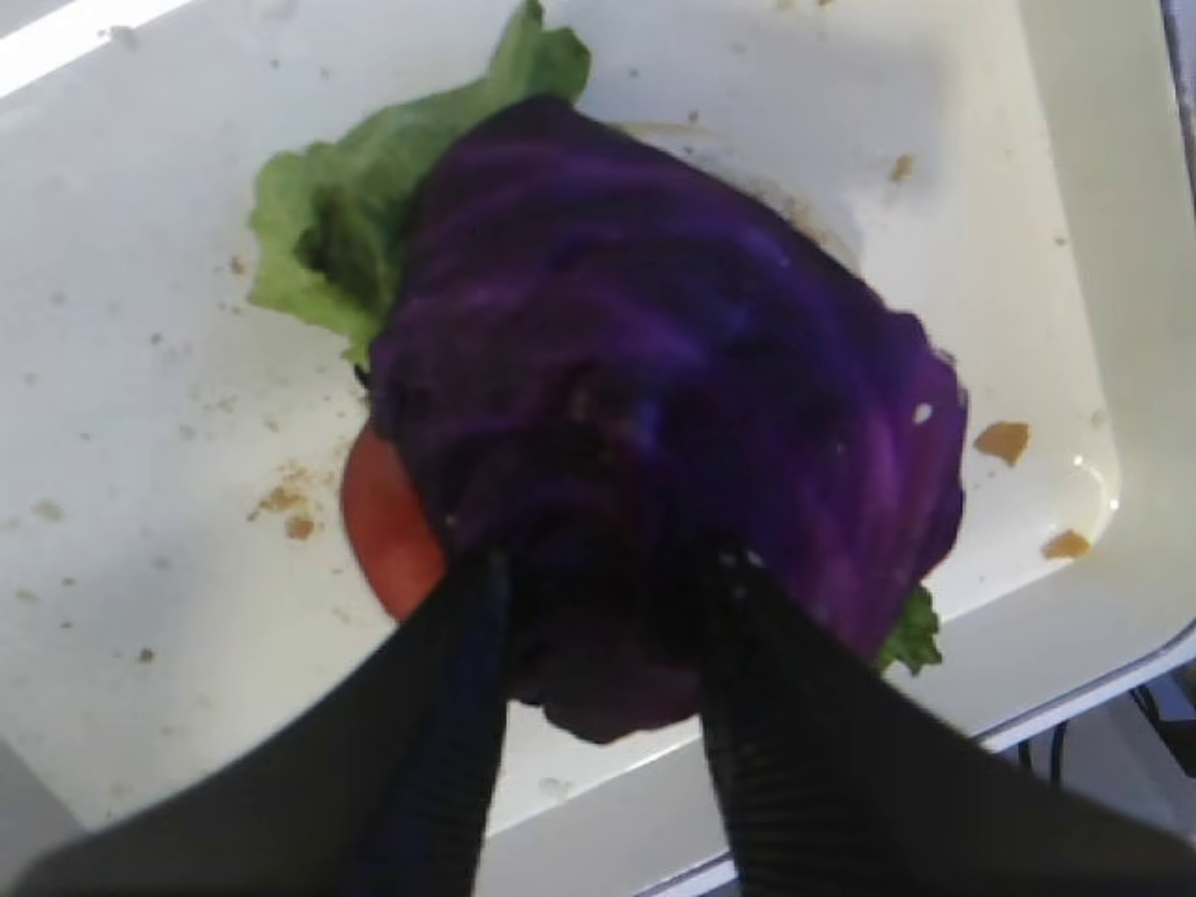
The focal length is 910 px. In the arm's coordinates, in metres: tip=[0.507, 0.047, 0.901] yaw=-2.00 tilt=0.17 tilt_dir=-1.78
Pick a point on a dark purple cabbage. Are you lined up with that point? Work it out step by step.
Dark purple cabbage: pixel (628, 378)
Going straight down, the gripper lands at: (607, 617)
Error right in the picture ≈ 0.002 m
Error up in the picture ≈ 0.034 m
Picture right, in the arm's axes = (cos(yaw), sin(yaw)) = (cos(-2.00), sin(-2.00)) = (-0.416, -0.909)
Picture up, in the arm's axes = (-sin(yaw), cos(yaw)) = (0.909, -0.416)
Move = error right · picture right + error up · picture up = 0.002 · (-0.416, -0.909) + 0.034 · (0.909, -0.416) = (0.030, -0.016) m
Goal = tip + move = (0.507, 0.047) + (0.030, -0.016) = (0.537, 0.031) m
Distance to move = √(0.030² + (-0.016)²) = 0.034 m
Lined up (within 0.02 m)? 0.034 ≥ 0.02, so no
